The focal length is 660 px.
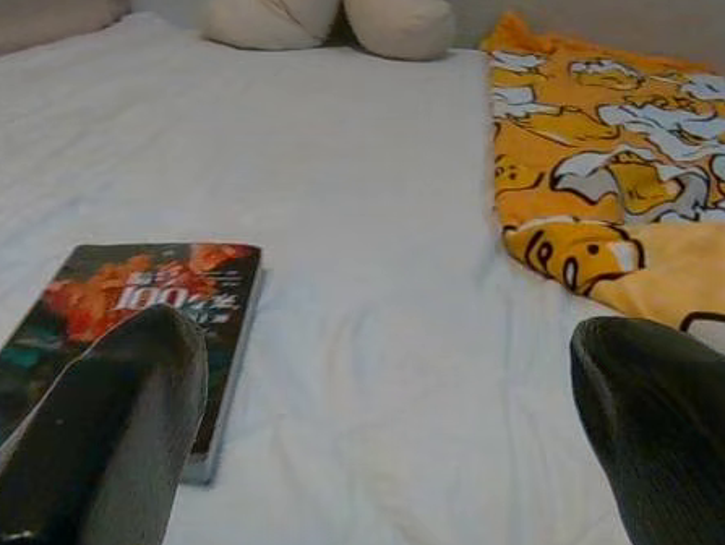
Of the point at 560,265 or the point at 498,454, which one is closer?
the point at 498,454

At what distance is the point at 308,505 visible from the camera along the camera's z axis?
0.316 m

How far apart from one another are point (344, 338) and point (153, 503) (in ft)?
1.149

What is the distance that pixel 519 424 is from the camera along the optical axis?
14.43 inches

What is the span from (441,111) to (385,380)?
0.576m

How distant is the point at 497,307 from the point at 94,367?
1.366ft

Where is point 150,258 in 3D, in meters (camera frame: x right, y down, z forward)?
(-0.151, -0.010, 0.462)

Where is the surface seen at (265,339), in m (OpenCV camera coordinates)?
(-0.062, 0.043, 0.417)

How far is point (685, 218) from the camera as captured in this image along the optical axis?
1.969ft

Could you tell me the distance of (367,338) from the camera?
0.429 metres

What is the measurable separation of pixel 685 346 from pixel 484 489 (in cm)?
26.6

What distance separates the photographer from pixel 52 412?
6.8 cm

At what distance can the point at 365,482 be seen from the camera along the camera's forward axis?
1.076ft

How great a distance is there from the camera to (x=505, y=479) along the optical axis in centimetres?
33.5

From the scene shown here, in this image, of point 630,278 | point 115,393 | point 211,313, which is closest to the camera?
point 115,393

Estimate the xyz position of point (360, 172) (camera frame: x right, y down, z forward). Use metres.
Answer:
(-0.002, -0.103, 0.682)

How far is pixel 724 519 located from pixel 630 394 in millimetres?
19

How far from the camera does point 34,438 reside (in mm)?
64

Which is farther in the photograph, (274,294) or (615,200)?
(615,200)

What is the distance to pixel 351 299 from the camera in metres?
0.467

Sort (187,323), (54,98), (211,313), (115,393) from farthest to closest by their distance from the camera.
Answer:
(54,98)
(211,313)
(187,323)
(115,393)

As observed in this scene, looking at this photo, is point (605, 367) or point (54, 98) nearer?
point (605, 367)

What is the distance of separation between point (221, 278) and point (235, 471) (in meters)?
0.153
